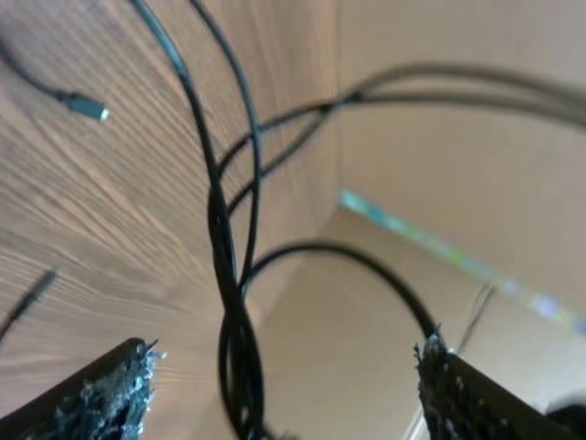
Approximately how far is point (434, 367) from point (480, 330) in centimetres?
99.7

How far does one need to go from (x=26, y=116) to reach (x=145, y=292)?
0.881ft

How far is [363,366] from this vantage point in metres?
0.965

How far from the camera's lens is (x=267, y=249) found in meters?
0.785

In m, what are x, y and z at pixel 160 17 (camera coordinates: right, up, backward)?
(-0.101, 0.154, -0.299)

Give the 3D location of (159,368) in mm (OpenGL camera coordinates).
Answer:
(-205, -228, -605)

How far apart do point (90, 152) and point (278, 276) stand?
2.226ft

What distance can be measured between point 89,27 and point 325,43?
37.6 centimetres

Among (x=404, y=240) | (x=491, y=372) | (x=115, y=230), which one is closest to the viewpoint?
(x=115, y=230)

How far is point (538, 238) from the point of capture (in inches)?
29.08

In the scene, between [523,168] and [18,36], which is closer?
[18,36]

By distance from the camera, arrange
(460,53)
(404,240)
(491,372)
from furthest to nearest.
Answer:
(404,240) → (491,372) → (460,53)

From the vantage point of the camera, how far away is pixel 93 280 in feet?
1.243

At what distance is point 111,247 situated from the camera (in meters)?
0.378

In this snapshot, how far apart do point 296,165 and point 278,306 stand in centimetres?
47.9

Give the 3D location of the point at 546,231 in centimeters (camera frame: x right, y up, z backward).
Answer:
(45.3, -2.1, -70.7)

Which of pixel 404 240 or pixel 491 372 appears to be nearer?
pixel 491 372

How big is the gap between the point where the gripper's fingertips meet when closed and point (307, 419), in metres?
0.955

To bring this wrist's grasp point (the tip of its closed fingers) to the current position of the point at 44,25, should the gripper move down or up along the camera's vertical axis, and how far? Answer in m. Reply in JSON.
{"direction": "up", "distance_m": 0.149}

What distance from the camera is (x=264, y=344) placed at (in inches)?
40.02

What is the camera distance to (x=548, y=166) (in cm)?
58.0

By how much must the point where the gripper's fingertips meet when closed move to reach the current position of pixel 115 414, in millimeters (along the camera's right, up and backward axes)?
(-34, -6, 16)

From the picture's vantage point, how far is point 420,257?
1044 mm

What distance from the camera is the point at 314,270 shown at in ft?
3.495

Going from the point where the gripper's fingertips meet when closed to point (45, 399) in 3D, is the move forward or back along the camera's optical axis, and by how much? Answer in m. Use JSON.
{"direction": "back", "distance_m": 0.032}

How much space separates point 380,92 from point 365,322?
1.918 feet

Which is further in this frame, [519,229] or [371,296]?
[371,296]
